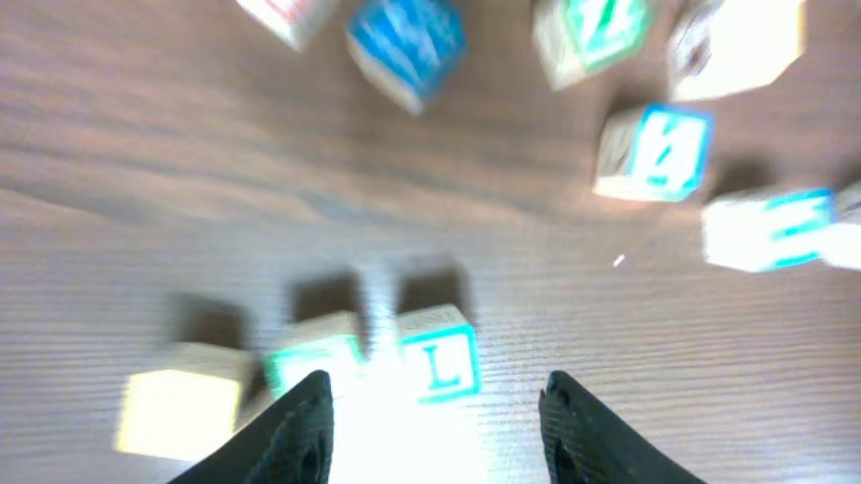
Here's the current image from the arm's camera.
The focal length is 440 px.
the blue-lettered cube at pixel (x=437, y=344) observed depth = 5.9 inches
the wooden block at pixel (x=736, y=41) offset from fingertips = right: 4.4 inches; up: 2.7 inches; forward: 4.2 inches
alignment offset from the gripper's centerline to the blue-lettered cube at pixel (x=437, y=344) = right: 0.1 inches; down: 1.0 inches
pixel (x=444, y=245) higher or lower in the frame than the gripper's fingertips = higher
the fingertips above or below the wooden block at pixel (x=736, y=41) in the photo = below
